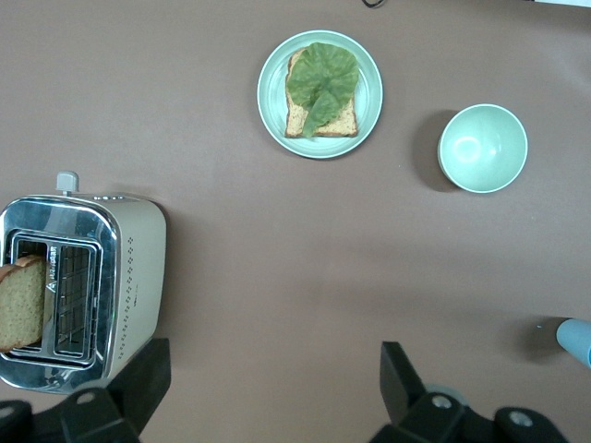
**Question:** How long would a straight line from the surface at (303, 346) to the surface at (536, 314) be? Reply in plain English.
**Answer:** Somewhere around 0.415 m.

**Question:** How far into the scene is the surface at (66, 43), counting from the camera? Reply in plain English.
**Answer:** I'd say 0.584 m.

**Question:** Find the distance between the surface at (296, 397) and the camera. Reply in plain English.
**Answer:** It's roughly 0.638 m from the lens.

**Question:** How far is it from the surface at (524, 297) over to the surface at (296, 397)? Reply in plain English.
**Answer:** Looks like 0.438 m.

